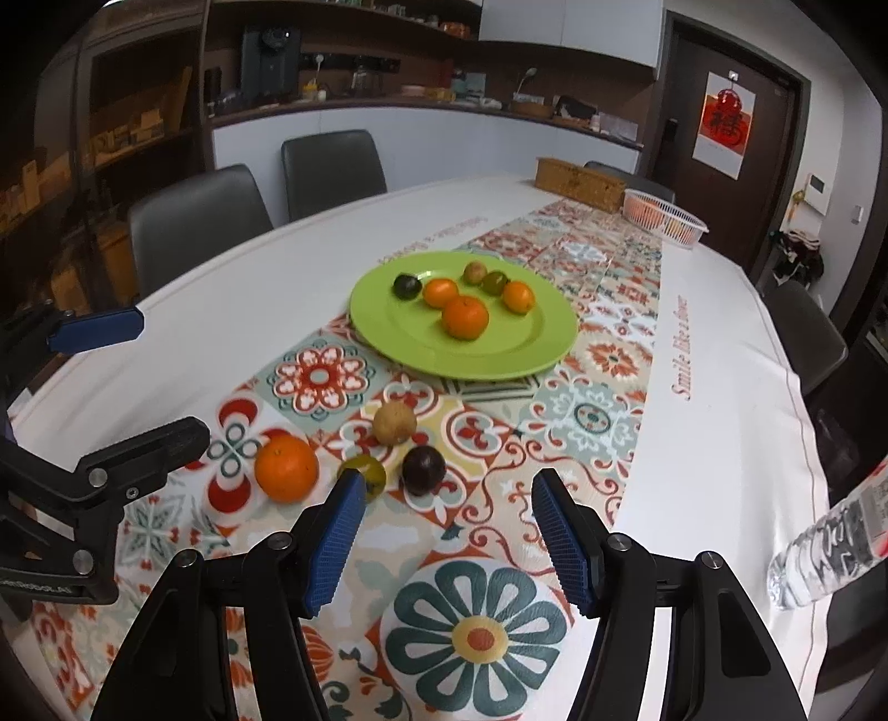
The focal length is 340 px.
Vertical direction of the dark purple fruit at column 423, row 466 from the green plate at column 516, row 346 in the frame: down
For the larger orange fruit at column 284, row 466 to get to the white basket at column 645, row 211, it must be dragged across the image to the right.
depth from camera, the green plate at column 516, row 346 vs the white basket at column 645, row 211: closer
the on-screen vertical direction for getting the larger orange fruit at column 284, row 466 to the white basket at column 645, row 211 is up
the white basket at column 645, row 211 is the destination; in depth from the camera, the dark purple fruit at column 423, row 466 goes farther
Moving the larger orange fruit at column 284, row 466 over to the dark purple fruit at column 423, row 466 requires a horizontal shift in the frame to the right.
